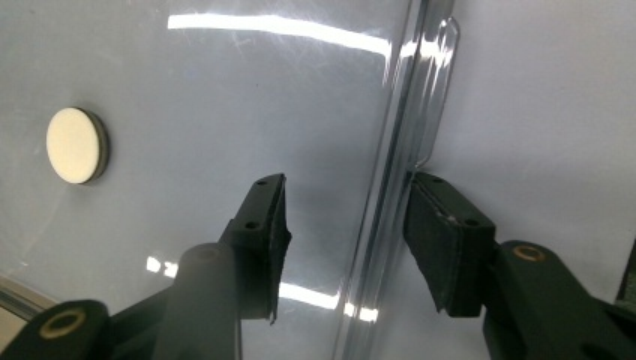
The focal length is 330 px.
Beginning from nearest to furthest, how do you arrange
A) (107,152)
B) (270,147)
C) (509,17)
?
(509,17), (270,147), (107,152)

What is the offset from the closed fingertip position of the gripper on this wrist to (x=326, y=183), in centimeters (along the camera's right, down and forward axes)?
(-0.6, -0.5, 0.4)

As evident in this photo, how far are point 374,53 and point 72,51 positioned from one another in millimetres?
141

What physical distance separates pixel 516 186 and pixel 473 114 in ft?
0.082

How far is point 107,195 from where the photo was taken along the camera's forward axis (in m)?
0.152

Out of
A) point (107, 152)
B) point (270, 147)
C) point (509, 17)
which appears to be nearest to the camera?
point (509, 17)

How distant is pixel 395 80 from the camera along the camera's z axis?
0.105 m

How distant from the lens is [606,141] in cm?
8.8

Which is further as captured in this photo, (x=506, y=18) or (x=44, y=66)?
(x=44, y=66)

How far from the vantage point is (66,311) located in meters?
0.055

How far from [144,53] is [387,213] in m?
0.120

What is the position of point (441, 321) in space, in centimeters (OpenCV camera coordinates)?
(4.1, 4.7, 10.7)

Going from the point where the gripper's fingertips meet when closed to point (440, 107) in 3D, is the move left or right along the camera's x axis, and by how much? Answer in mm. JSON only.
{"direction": "right", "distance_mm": 29}

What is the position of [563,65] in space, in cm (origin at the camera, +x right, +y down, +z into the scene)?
(6.8, -3.2, 8.9)

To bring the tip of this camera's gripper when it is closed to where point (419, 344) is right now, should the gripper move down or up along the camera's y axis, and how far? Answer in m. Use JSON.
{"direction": "down", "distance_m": 0.050}

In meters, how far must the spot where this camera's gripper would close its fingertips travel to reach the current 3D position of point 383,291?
0.035

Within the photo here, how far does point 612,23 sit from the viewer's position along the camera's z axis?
8.5 centimetres

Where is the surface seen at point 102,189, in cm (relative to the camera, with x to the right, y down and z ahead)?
(-10.1, 0.5, 15.3)

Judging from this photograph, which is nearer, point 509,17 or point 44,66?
point 509,17

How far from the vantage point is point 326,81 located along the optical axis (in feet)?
0.369

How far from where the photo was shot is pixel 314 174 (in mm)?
117

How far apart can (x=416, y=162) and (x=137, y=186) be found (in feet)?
0.396

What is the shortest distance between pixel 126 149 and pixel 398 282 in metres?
0.128

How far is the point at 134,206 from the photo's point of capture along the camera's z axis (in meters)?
0.148

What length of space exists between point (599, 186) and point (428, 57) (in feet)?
0.197

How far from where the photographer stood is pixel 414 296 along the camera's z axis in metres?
0.110

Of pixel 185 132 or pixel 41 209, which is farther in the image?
pixel 41 209
